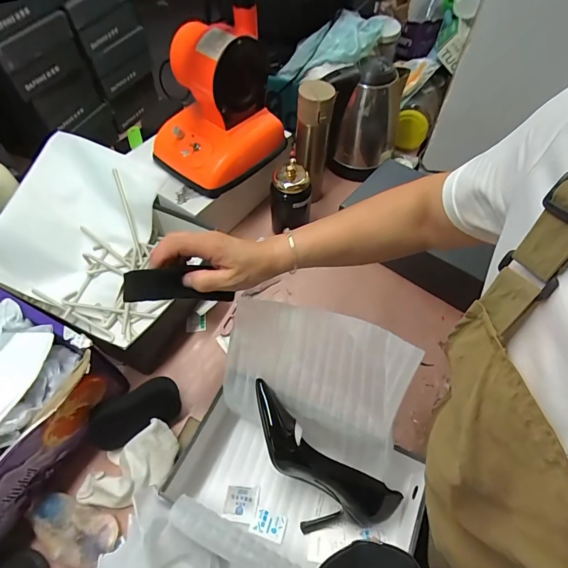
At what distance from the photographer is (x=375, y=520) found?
453mm

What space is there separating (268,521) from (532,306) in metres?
0.432

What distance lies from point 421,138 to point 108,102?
0.729 meters

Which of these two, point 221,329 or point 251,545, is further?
point 221,329

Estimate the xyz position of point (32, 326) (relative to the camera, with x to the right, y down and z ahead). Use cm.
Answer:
(-32.9, 5.7, 48.9)

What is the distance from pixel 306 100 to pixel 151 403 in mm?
554

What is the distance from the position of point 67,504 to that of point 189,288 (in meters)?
0.358

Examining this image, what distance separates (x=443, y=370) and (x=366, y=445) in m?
0.217

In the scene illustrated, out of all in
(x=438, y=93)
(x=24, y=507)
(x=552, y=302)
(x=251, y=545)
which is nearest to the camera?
(x=552, y=302)

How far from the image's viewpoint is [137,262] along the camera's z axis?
68.6 centimetres

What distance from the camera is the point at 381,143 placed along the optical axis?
840 millimetres

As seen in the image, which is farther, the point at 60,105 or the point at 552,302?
the point at 60,105

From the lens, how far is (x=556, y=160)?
0.802ft

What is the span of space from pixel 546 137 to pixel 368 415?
0.349 metres

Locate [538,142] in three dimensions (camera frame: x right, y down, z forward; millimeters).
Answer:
(179, -99, 258)

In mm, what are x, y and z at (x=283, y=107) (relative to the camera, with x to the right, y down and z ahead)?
(-1, -410, 874)

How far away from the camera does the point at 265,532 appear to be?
47.2cm

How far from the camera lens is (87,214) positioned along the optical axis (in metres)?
0.691

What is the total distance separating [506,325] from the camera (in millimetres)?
250

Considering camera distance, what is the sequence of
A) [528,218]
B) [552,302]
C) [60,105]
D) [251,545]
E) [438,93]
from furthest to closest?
[438,93]
[60,105]
[251,545]
[528,218]
[552,302]

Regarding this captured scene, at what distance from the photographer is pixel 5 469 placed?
0.416 meters

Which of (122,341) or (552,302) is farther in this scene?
(122,341)

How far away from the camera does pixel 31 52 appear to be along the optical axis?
26.08 inches
